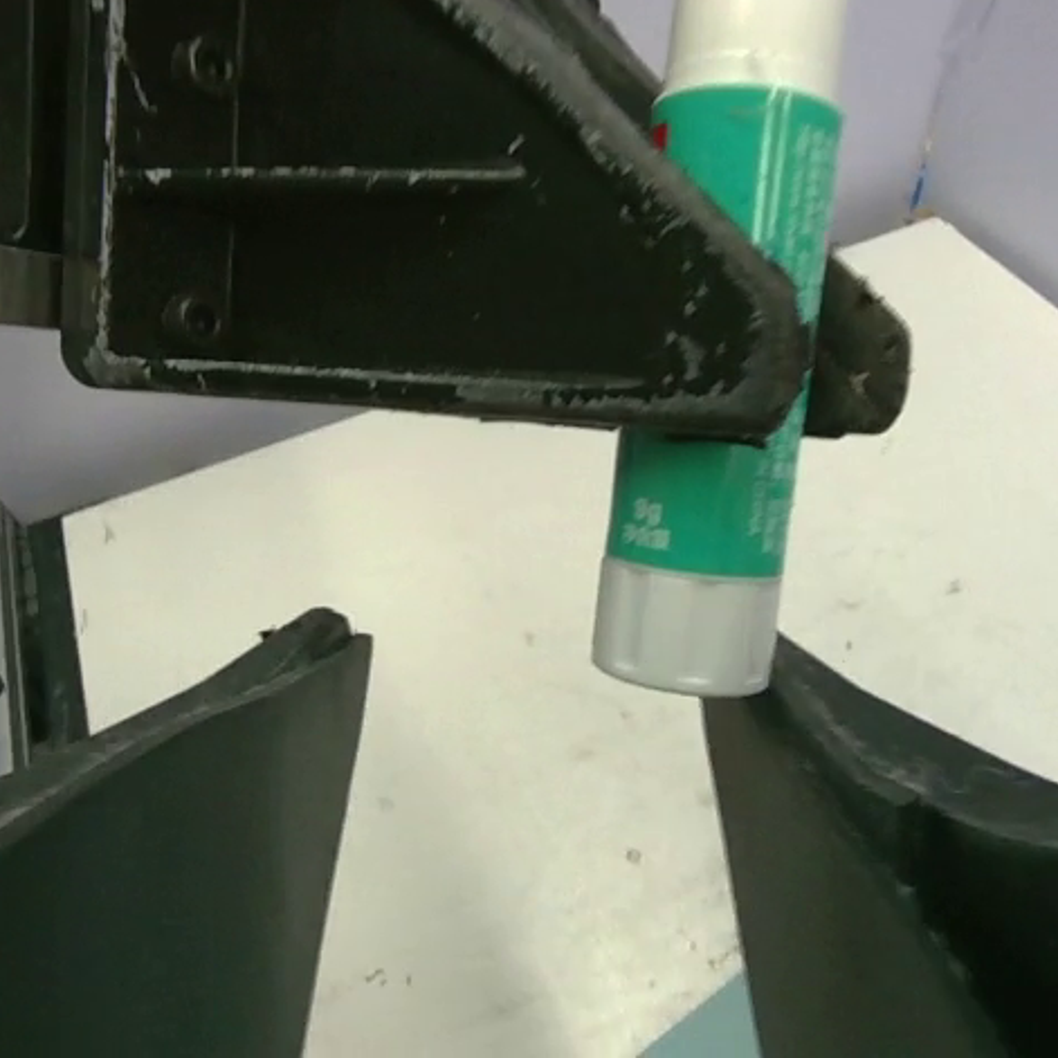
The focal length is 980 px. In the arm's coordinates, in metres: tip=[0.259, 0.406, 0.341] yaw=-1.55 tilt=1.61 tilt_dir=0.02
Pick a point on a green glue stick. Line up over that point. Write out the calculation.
Green glue stick: pixel (742, 113)
Going straight down, the gripper lands at: (527, 636)
Error right in the picture ≈ 0.027 m
Error up in the picture ≈ 0.004 m
Picture right, in the arm's axes = (cos(yaw), sin(yaw)) = (cos(-1.55), sin(-1.55)) = (0.021, -1.000)
Picture up, in the arm's axes = (-sin(yaw), cos(yaw)) = (1.000, 0.021)
Move = error right × picture right + error up × picture up = 0.027 × (0.021, -1.000) + 0.004 × (1.000, 0.021) = (0.005, -0.027) m
Target = tip + move = (0.259, 0.406) + (0.005, -0.027) = (0.264, 0.379) m
Distance to move = √(0.005² + (-0.027)²) = 0.027 m
Lined up before moving (within 0.02 m)? 0.027 ≥ 0.02, so no
